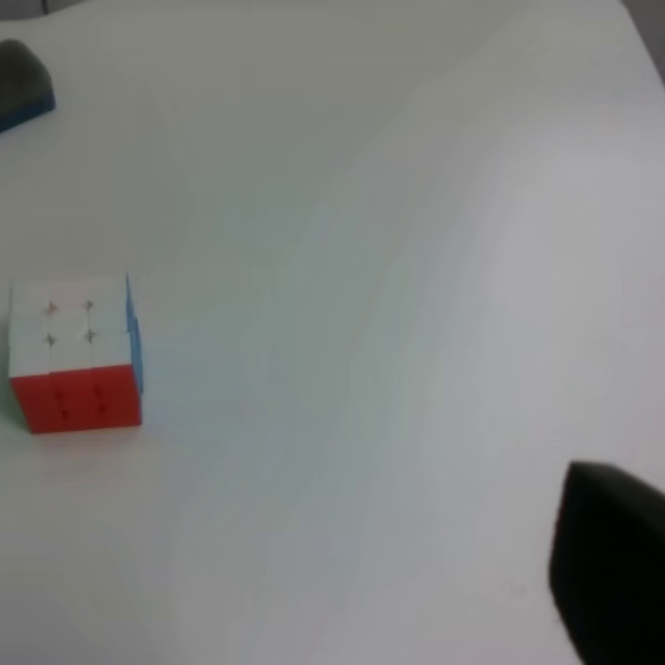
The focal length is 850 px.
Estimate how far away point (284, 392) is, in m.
0.415
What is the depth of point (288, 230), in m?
0.476
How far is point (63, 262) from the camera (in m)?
0.465
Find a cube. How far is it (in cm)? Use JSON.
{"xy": [75, 335], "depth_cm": 37.8}
